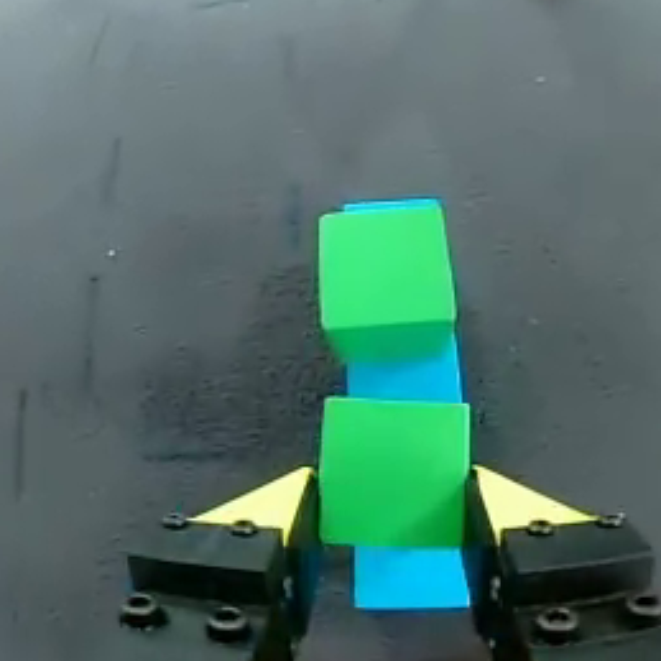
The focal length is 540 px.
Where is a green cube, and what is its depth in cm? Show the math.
Position in the image: (396, 470)
Opposite edges: (317, 470), (468, 479)
Size in pixels = sqrt((468 - 317)**2 + (479 - 470)**2) = 151 px
True size ~ 3.2 cm
Depth = focal length * true size / size in pixels = 540 * 3.2 / 151 = 11.4 cm
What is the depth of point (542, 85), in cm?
22.6
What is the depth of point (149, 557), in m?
0.068
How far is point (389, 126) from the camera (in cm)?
21.8
